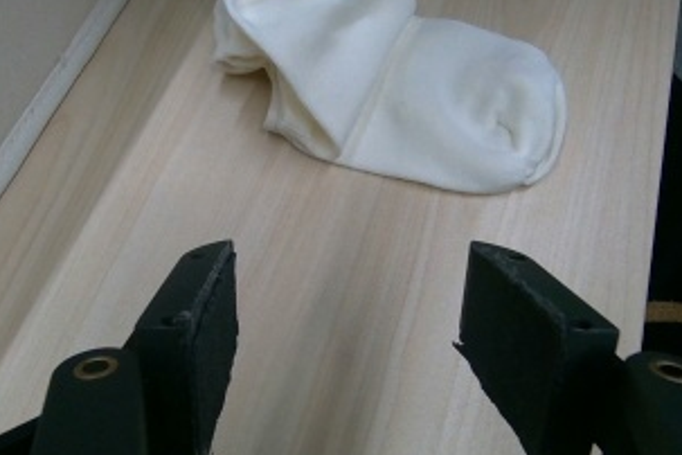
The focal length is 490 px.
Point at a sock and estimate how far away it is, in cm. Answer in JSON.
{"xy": [417, 86], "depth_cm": 20.8}
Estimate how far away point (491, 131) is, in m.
0.201
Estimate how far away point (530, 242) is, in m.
0.186
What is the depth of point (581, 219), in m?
0.189
